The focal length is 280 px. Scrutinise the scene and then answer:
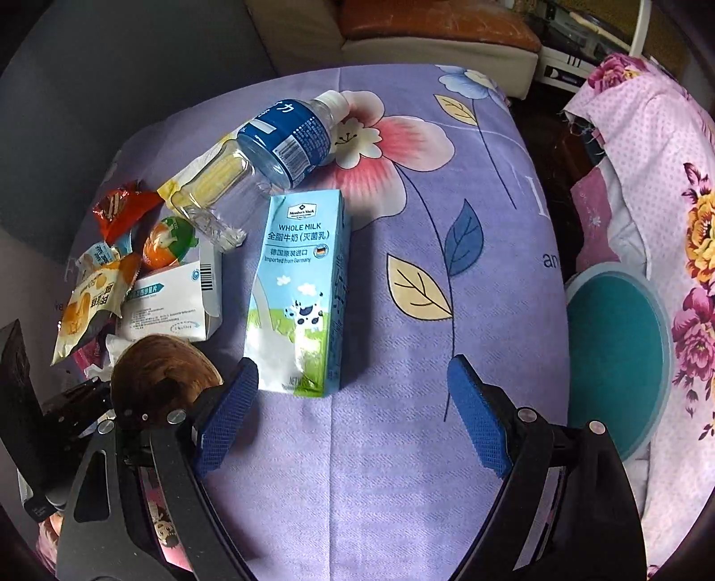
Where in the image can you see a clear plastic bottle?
[268,152]

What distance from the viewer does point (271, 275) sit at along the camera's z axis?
0.15m

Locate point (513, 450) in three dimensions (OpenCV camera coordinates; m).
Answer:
(0.047, 0.047, 0.059)

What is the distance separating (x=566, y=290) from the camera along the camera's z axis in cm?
20.1

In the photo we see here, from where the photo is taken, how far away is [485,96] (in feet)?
0.71

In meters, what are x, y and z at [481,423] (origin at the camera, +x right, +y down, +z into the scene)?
(0.044, 0.046, 0.078)

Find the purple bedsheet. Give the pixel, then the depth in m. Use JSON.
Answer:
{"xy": [402, 447], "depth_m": 0.144}

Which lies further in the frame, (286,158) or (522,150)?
(522,150)

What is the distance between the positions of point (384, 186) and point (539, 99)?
4.119 feet

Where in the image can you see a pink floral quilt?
(670, 223)

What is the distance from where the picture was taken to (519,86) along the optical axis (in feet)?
2.05

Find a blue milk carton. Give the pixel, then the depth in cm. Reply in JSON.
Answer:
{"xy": [299, 290], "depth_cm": 14.7}

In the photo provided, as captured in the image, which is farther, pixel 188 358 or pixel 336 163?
pixel 336 163

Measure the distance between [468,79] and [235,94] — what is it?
29.9cm

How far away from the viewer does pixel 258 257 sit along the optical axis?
7.80 inches

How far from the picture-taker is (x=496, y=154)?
19.2 centimetres

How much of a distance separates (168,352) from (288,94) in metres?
0.29

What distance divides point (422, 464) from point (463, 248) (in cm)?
14.2

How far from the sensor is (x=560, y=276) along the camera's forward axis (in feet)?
0.52

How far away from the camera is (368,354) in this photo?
0.17 m

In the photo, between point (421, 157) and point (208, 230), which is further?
point (421, 157)
